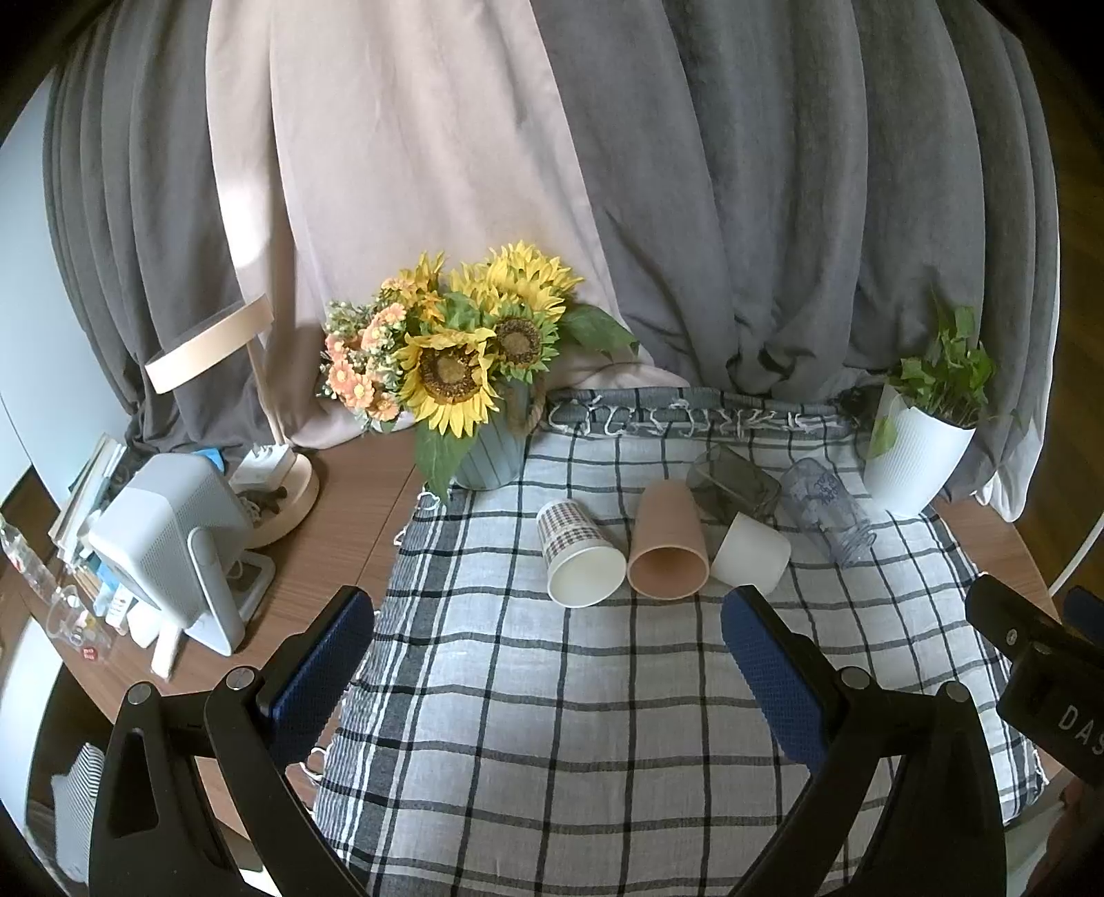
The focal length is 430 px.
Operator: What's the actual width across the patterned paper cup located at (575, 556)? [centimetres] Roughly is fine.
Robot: 6 cm
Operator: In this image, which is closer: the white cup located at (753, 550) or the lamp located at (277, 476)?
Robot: the white cup
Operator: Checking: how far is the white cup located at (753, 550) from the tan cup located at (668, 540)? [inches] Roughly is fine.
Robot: 3 in
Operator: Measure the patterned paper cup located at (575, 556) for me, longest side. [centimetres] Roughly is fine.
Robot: 10 cm
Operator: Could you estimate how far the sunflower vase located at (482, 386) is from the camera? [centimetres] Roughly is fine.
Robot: 34 cm
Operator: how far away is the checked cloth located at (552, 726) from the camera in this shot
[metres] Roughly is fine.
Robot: 0.30 m
